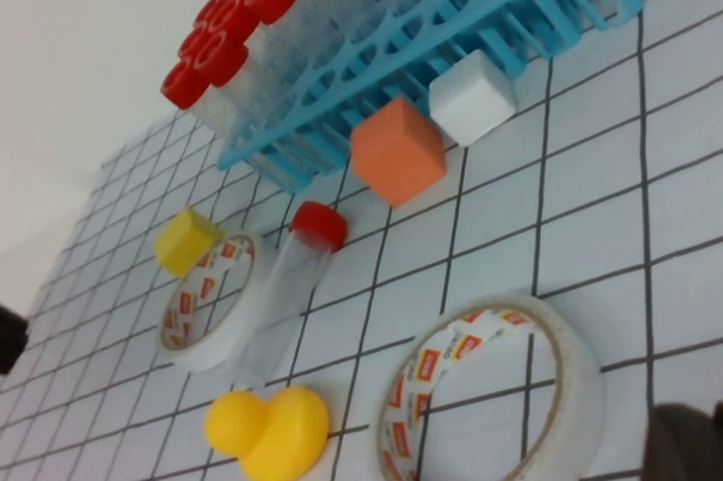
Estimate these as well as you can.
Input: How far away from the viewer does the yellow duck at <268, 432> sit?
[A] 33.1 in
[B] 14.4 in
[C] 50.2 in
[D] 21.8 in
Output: B
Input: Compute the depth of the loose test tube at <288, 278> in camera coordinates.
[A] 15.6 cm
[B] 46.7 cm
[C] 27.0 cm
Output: B
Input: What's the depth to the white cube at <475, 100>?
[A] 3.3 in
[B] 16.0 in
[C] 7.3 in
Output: B
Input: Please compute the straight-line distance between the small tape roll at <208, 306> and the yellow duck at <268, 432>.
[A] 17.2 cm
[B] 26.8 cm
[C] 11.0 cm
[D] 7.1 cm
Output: A
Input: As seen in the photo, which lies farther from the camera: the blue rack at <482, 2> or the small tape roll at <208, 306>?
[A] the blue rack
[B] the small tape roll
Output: B
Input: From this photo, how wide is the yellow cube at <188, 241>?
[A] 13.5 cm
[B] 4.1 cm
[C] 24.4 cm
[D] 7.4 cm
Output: B
